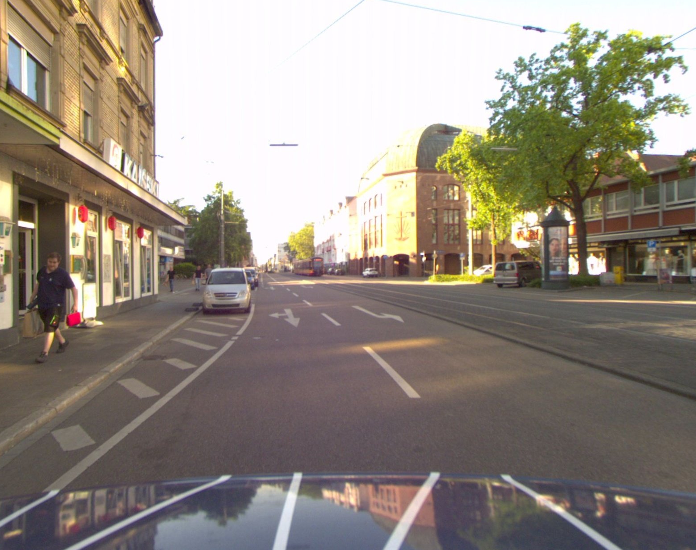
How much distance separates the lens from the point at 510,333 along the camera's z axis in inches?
381

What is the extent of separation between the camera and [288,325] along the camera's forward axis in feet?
38.3

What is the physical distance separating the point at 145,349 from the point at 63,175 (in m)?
4.07

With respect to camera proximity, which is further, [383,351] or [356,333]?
[356,333]

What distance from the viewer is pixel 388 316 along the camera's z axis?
13346 mm

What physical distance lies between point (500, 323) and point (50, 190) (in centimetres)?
1150

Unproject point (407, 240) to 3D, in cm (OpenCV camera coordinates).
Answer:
(851, -524, 6315)

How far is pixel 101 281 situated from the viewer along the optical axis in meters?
11.4

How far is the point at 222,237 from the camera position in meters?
57.6

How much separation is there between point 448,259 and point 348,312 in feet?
181

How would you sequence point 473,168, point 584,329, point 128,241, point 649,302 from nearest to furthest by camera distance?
point 584,329 → point 128,241 → point 649,302 → point 473,168

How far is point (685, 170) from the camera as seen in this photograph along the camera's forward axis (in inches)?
984

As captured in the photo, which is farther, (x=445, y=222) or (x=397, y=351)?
(x=445, y=222)

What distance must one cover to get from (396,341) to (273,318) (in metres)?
5.43

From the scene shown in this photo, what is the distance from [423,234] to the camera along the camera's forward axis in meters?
62.8

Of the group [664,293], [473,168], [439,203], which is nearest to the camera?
[664,293]

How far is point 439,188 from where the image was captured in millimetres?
63343

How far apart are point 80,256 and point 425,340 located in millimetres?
9088

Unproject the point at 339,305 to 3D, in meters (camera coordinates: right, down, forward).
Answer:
(-0.46, 1.29, 17.09)

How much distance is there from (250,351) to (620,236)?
35.4 metres

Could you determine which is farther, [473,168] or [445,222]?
[445,222]

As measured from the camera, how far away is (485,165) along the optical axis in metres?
38.6

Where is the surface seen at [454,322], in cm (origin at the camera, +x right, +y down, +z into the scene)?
(275, 127, 1130)
